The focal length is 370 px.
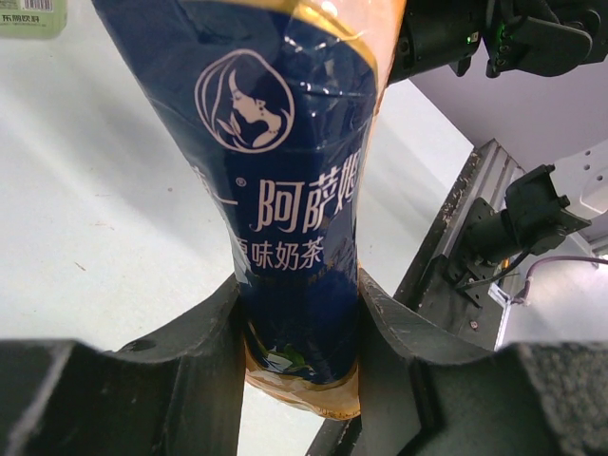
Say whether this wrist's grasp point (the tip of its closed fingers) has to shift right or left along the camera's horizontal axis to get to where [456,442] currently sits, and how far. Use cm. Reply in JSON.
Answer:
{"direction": "right", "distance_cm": 2.3}

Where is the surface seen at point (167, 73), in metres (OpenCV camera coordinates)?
(-0.025, -0.028, 0.066)

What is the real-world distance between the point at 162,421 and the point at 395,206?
1.550 feet

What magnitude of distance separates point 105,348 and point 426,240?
1.317ft

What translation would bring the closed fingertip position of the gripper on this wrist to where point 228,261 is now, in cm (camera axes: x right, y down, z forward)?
(-7.2, 1.1, 20.0)

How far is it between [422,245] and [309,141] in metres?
0.46

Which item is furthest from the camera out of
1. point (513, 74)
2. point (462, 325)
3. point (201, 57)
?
point (513, 74)

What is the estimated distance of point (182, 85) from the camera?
2.63 inches

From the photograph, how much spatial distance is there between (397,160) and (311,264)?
19.55 inches

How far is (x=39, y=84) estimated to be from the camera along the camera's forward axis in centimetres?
33.8

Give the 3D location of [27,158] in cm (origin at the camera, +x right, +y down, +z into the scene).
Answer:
(-23.2, -6.0, 30.3)

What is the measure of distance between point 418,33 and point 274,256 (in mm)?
221

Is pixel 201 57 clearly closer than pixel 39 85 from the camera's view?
Yes

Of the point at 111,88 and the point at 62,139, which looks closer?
the point at 62,139

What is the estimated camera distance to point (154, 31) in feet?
0.21

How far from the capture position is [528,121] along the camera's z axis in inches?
27.37

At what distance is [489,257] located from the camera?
1.701 ft

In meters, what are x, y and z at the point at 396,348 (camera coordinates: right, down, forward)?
(0.018, 0.023, 0.074)

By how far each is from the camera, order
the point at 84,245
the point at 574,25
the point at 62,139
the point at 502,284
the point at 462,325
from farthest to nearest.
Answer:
the point at 502,284, the point at 462,325, the point at 62,139, the point at 84,245, the point at 574,25

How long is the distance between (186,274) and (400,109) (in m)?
0.47

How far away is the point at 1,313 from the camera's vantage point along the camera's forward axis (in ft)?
0.82

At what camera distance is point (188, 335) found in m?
0.08

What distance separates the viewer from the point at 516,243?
48.5 cm

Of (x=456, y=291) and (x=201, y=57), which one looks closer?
(x=201, y=57)

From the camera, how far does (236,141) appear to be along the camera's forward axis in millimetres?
71

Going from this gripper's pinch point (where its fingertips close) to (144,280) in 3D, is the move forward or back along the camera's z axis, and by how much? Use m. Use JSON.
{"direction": "forward", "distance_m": 0.156}

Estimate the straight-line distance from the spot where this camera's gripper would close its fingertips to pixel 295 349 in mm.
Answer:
41
